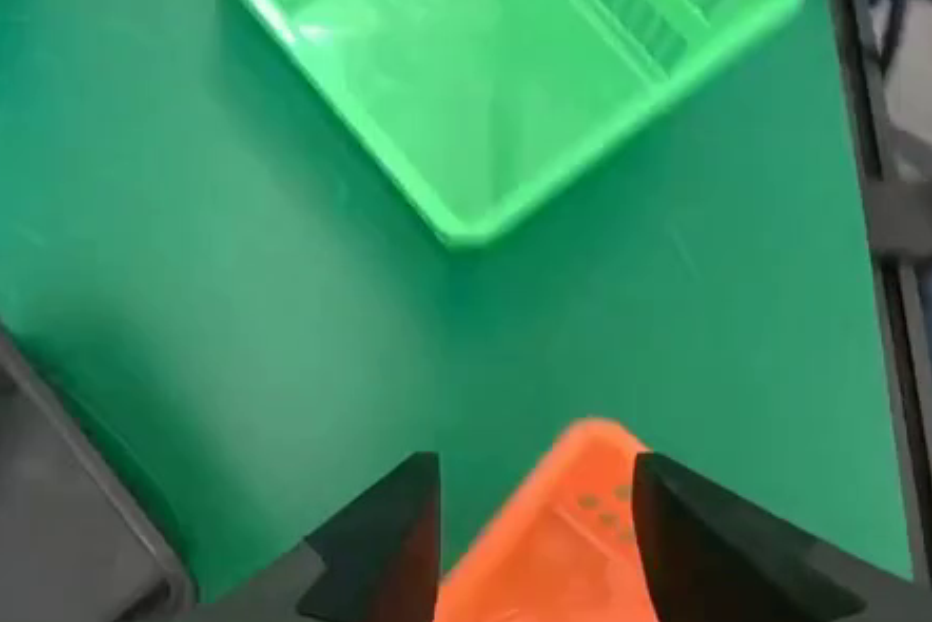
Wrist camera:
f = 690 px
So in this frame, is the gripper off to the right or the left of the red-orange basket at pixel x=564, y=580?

left

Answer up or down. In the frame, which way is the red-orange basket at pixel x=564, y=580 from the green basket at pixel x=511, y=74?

down

